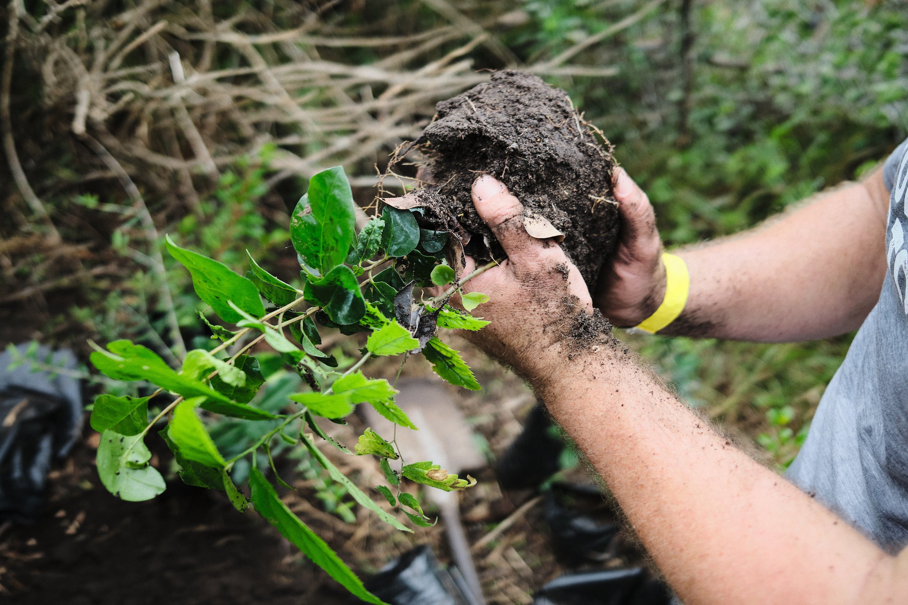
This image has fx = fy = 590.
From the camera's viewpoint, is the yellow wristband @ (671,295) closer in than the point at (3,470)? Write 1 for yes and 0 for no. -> 1
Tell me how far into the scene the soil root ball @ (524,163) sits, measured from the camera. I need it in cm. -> 38.5 cm
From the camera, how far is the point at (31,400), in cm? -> 67.2 cm
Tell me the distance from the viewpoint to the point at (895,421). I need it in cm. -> 31.7 cm
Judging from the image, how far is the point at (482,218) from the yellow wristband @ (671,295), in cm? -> 19.9 cm
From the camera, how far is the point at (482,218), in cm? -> 37.1 cm
